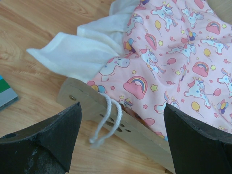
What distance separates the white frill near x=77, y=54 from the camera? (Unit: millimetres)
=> 266 mm
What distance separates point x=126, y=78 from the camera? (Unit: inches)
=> 9.3 in
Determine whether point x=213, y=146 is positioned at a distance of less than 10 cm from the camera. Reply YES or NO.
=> YES
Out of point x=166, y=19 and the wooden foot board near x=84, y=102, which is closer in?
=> the wooden foot board near x=84, y=102
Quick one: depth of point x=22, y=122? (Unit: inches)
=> 11.7 in
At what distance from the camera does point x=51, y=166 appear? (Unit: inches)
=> 3.4 in
